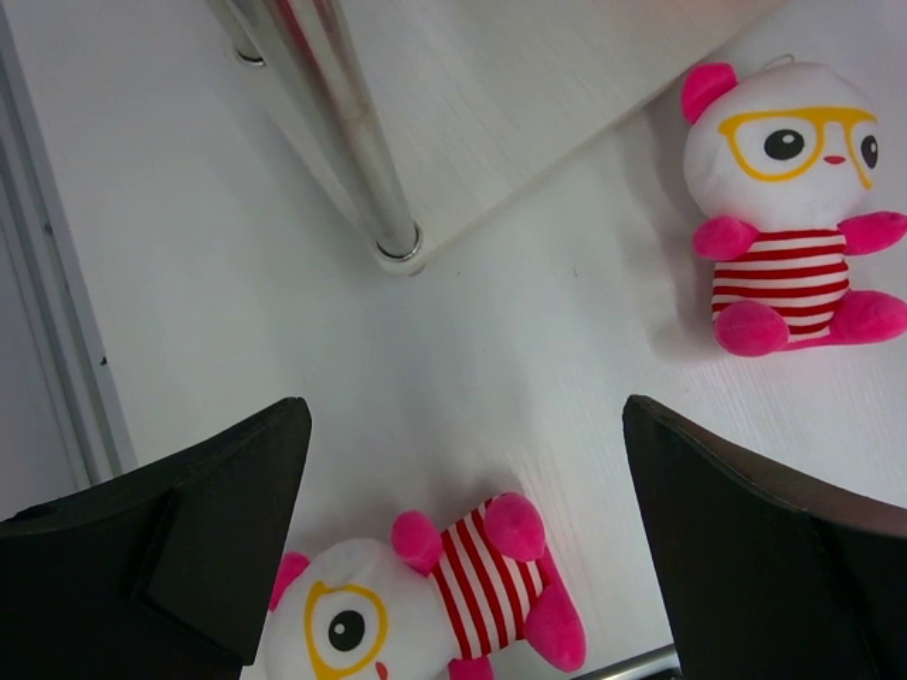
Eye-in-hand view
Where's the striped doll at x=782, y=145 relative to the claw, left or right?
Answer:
right
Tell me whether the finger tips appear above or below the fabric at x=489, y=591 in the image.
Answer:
above
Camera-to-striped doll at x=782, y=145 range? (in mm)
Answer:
332 millimeters
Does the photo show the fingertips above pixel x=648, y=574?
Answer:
yes
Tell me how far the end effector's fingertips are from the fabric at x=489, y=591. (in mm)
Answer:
225 millimeters
